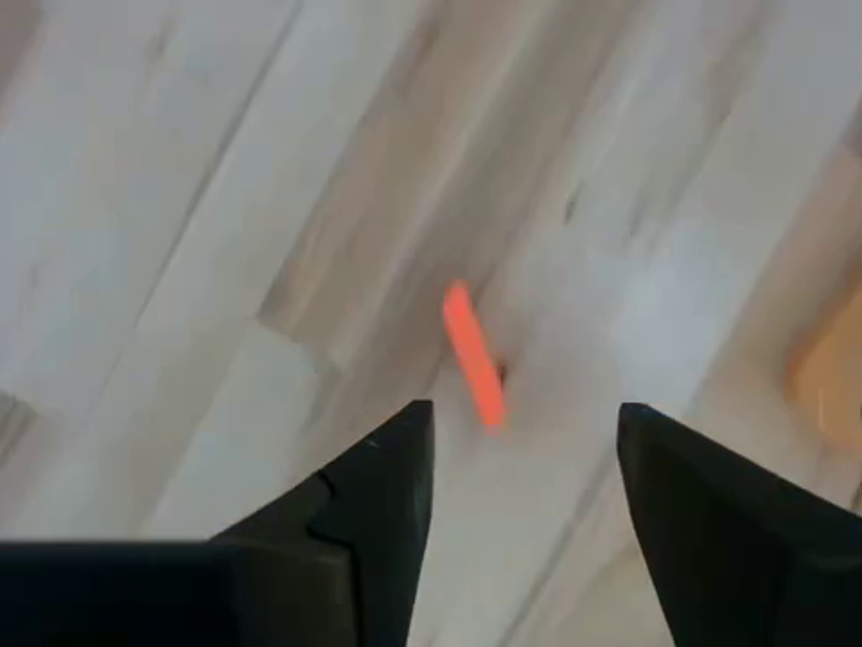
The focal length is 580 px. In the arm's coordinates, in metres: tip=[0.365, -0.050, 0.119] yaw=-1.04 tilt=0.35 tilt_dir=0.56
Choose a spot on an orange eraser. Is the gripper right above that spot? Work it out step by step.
Orange eraser: pixel (466, 333)
Spot straight below the gripper: (502, 369)
Error right in the image ≈ -0.015 m
Error up in the image ≈ 0.014 m
Image right, in the arm's axes = (cos(yaw), sin(yaw)) = (cos(-1.04), sin(-1.04)) = (0.506, -0.862)
Image up, in the arm's axes = (-sin(yaw), cos(yaw)) = (0.862, 0.506)
Move = error right × image right + error up × image up = -0.015 × (0.506, -0.862) + 0.014 × (0.862, 0.506) = (0.004, 0.020) m
Target = tip + move = (0.365, -0.050) + (0.004, 0.020) = (0.369, -0.030) m
Distance to move = √(0.004² + 0.020²) = 0.02040 m
Lined up (within 0.02 m)? 0.02040 ≥ 0.02, so no
